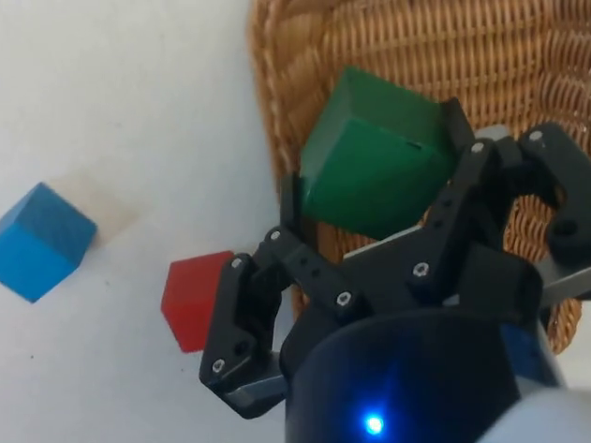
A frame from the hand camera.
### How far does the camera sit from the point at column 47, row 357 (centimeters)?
roughly 49.4 centimeters

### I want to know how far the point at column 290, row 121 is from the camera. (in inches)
roughly 12.4 inches

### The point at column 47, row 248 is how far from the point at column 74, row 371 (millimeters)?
roughly 184 millimeters

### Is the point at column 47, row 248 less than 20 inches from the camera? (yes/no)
yes

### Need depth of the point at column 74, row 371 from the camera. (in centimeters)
roughly 50.4 centimeters

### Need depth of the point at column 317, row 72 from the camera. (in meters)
roughly 0.337 meters

